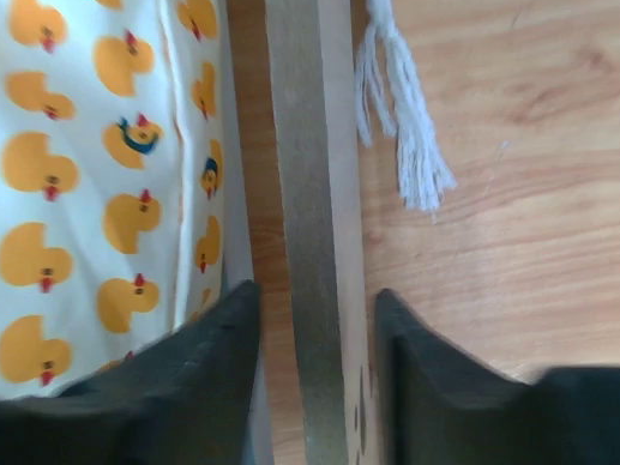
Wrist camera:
The camera is separated from the point at (175, 402) by 8.1 cm.
The camera is separated from the point at (407, 88) by 25.9 cm.
The camera is separated from the point at (527, 211) by 26.4 cm.
The camera is separated from the point at (591, 175) by 25.5 cm.
The camera is separated from the point at (552, 74) by 24.7 cm.
The camera is separated from the point at (611, 46) by 24.0 cm.
From the lens, the point at (102, 351) is about 15.2 cm away.
The real-world distance between the point at (407, 88) and the point at (175, 402) is approximately 21.6 cm.
